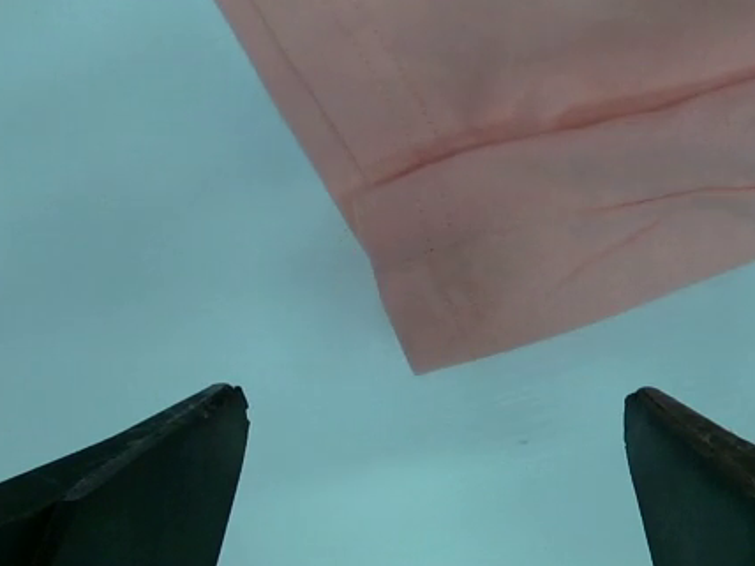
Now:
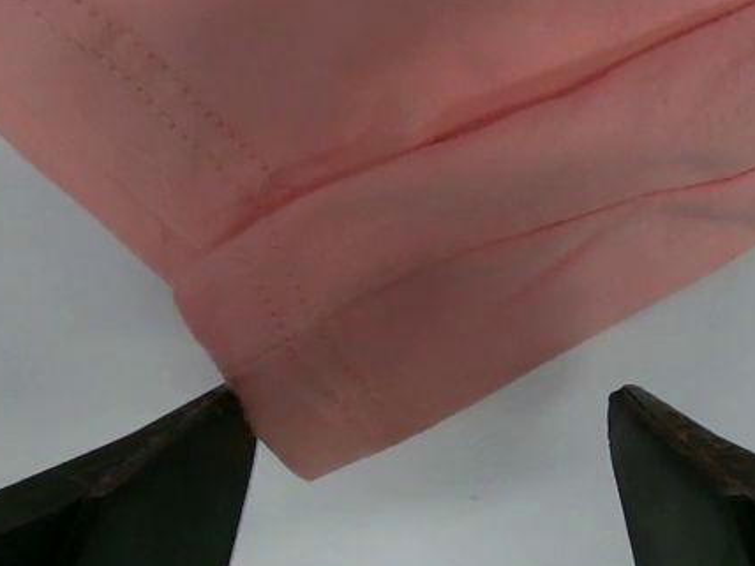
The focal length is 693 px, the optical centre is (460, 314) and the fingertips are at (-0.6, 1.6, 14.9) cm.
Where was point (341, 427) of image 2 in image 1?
[451, 331]
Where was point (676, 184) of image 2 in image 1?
[726, 185]
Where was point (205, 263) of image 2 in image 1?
[375, 194]
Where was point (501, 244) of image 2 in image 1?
[595, 212]
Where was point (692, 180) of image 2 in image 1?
[737, 184]
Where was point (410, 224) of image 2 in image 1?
[531, 192]
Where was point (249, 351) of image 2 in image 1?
[395, 265]
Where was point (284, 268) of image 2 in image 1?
[435, 208]
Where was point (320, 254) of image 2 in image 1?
[463, 202]
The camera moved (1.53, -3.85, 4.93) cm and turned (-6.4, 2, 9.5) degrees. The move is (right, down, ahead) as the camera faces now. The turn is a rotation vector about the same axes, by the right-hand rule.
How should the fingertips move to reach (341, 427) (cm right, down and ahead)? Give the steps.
Match in image 1: (451, 331)
Lens distortion: small
Without the rotation = (451, 331) rotated by (6.4, -2, -9.5) degrees = (423, 257)
Parallax in y = 257 - 427 = -170 px
Pixels from centre = 257 - 314 = -57 px
Depth = (focal length * move down - pixels from centre * move ahead) / parallax = (693 * (-3.85) - (-57) * 4.93) / (-170) = (-2668.05 - (-281.01)) / (-170) = -2387.04 / (-170) = 14.0 cm
Right of the camera = (x - centre x) * depth / focal length = (341 - 460) * 14.0 / 693 = -2.4 cm
Down from the camera = (y - centre y) * depth / focal length = (427 - 314) * 14.0 / 693 = 2.3 cm
From the fingertips = (right, down, depth) - fingertips = (-2.4, 2.3, 14.0) - (-0.6, 1.6, 14.9) = (-1.8, 0.7, -0.9) cm
Would the fingertips close on that exact spot? yes
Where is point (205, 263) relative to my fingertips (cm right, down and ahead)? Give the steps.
Match in image 1: (375, 194)
Lens distortion: small
Without the rotation = (375, 194) rotated by (6.4, -2, -9.5) degrees = (322, 130)
Parallax in y = 130 - 263 = -133 px
Pixels from centre = 130 - 314 = -184 px
Depth = (focal length * move down - pixels from centre * move ahead) / parallax = (693 * (-3.85) - (-184) * 4.93) / (-133) = (-2668.05 - (-907.12)) / (-133) = -1760.93 / (-133) = 13.2 cm
Right of the camera = (x - centre x) * depth / focal length = (205 - 460) * 13.2 / 693 = -4.9 cm
Down from the camera = (y - centre y) * depth / focal length = (263 - 314) * 13.2 / 693 = -1.0 cm
From the fingertips = (right, down, depth) - fingertips = (-4.9, -1.0, 13.2) - (-0.6, 1.6, 14.9) = (-4.3, -2.6, -1.7) cm
Would the fingertips close on that exact spot? no
